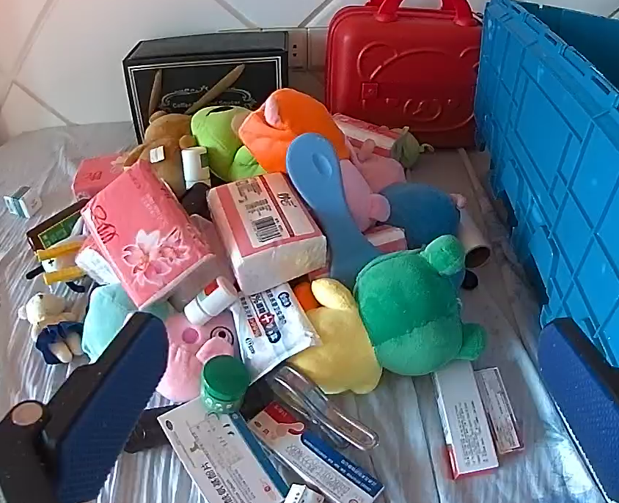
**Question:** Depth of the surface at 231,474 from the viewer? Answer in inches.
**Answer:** 13.9 in.

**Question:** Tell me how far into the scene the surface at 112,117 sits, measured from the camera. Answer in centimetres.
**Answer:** 91.2 cm.

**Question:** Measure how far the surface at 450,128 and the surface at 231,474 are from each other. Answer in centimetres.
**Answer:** 59.6 cm.

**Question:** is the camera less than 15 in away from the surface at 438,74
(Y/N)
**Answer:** N.

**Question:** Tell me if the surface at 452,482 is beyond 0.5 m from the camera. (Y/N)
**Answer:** N.

